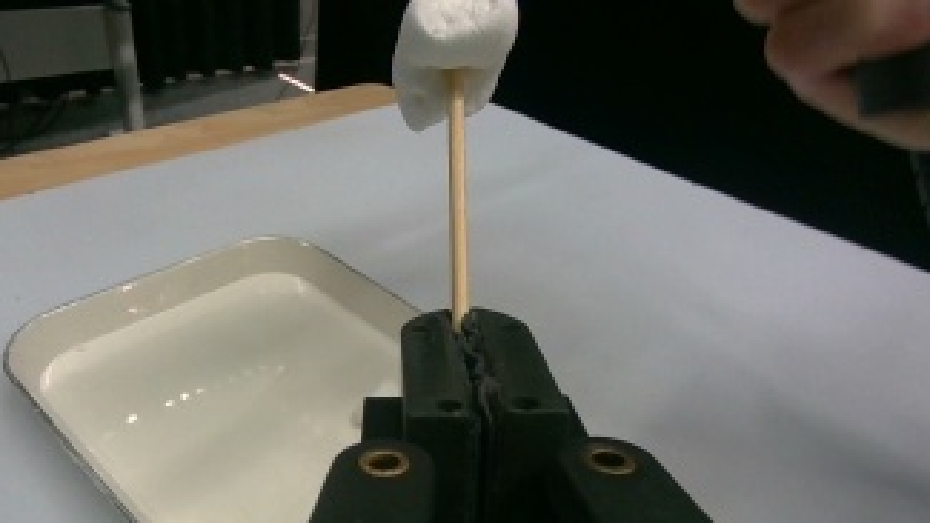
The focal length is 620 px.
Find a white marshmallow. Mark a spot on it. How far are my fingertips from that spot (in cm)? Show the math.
Where the fingertips would meet: at (453, 384), depth ≈ 11.4 cm
White marshmallow: at (456, 35), depth ≈ 15.5 cm
Ahead = object depth - fingertip depth = 15.5 - 11.4 = 4.1 cm
Right of the fingertips ≈ 0.4 cm
Down from the fingertips ≈ -8.5 cm
Distance = √(ahead² + right² + down²) = √(4.1² + 0.4² + (-8.5)²) = 9.4 cm
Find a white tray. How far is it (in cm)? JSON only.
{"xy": [201, 375], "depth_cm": 26.0}
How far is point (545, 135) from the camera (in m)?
0.533
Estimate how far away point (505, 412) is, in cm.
8.1
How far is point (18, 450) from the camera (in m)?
0.221
